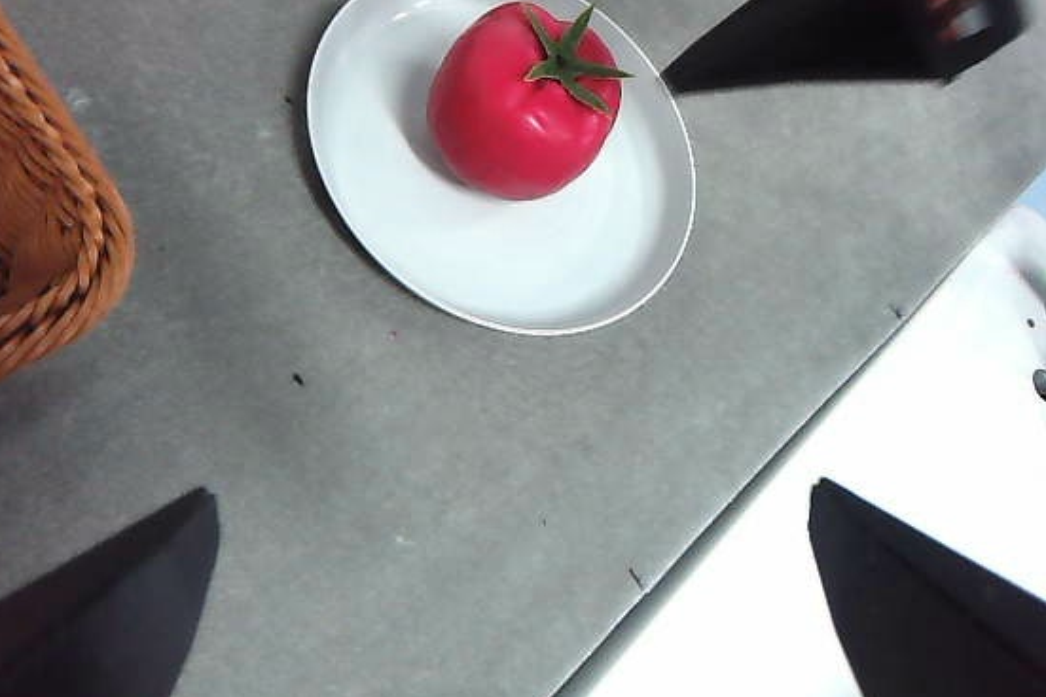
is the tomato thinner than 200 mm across yes
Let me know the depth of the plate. I'd say 379 mm.
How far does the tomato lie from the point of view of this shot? 340 mm from the camera.
